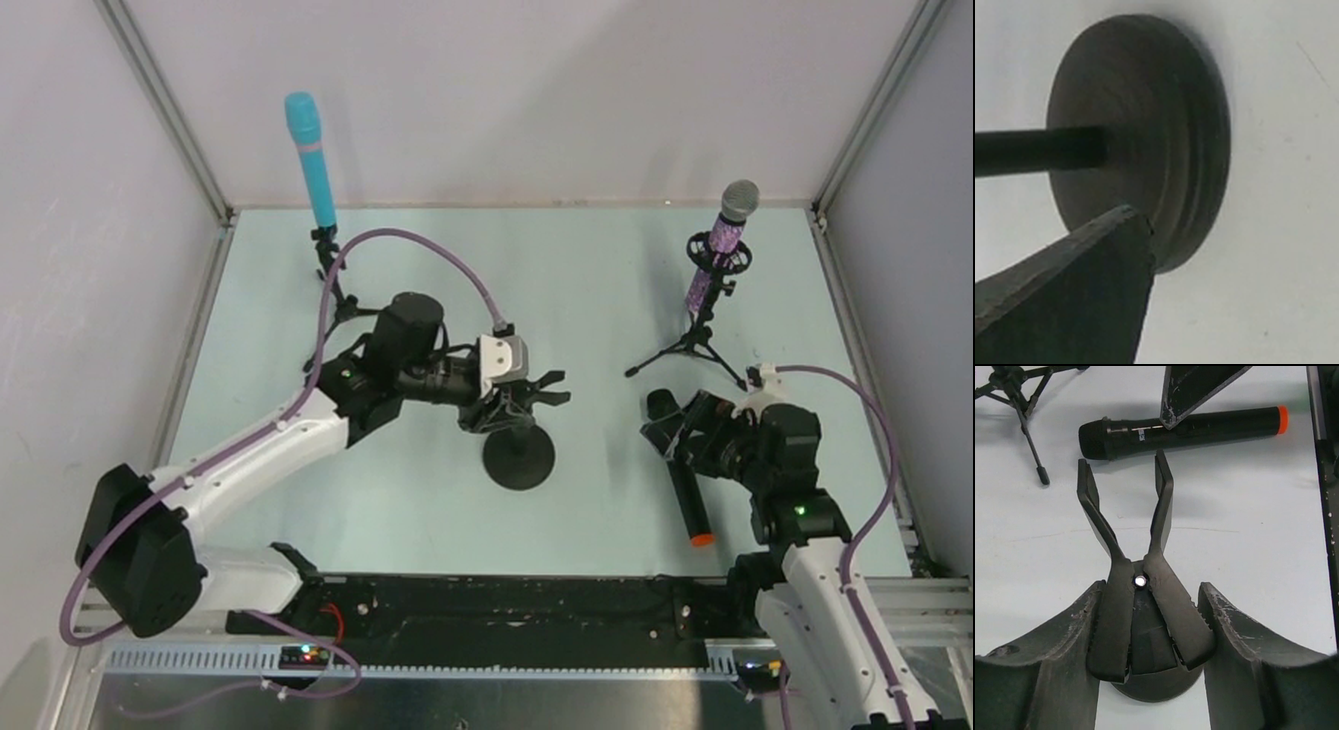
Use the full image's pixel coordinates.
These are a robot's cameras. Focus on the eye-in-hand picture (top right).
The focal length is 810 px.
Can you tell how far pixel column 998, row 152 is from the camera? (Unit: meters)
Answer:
0.313m
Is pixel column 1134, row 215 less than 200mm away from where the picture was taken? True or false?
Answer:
True
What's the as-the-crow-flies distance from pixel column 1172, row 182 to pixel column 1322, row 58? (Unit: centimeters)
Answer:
8.0cm
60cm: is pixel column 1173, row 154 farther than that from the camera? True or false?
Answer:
False
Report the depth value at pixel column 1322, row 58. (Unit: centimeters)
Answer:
27.7cm
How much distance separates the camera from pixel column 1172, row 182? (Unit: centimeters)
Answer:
32.2cm
